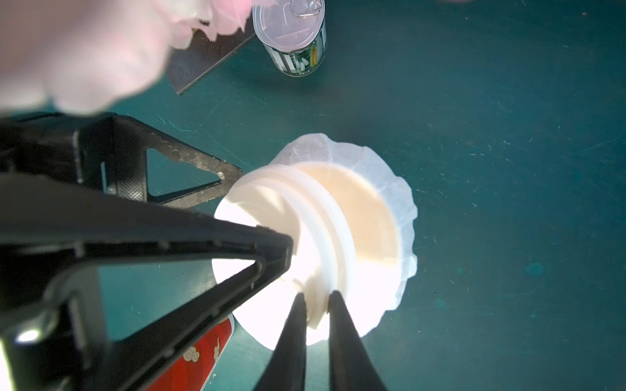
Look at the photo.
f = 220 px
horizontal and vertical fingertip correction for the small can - 0.026 m to the left and 0.125 m up.
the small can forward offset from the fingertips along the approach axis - 0.212 m.
